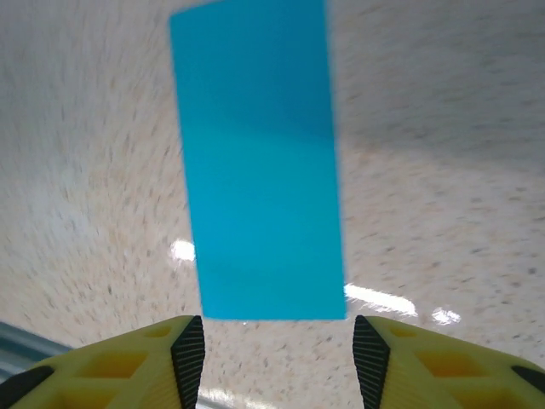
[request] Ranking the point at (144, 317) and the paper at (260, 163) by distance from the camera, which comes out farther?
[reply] the point at (144, 317)
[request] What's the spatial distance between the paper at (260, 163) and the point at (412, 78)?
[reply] 0.095 m
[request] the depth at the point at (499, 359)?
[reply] 0.064 m
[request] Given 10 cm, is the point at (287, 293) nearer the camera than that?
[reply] no
